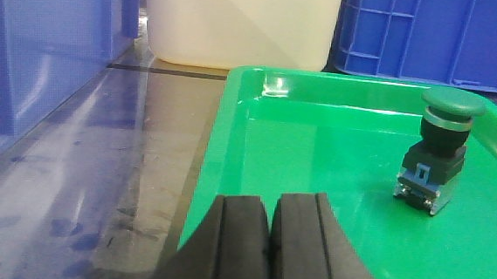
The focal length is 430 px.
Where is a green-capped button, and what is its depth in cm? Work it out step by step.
Location: (438, 149)
Edge pixels: (413, 206), (459, 90)
Size in the image = sqrt((459 - 413)^2 + (206 - 90)^2) = 125 px
Physical size: about 8.0 cm
Depth = focal length * physical size / size in the image = 430 * 8.0 / 125 = 27.5 cm
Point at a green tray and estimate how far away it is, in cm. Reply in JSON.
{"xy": [419, 264], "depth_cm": 23.3}
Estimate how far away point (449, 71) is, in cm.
54.0
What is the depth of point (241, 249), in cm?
8.8
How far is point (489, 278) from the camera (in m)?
0.229
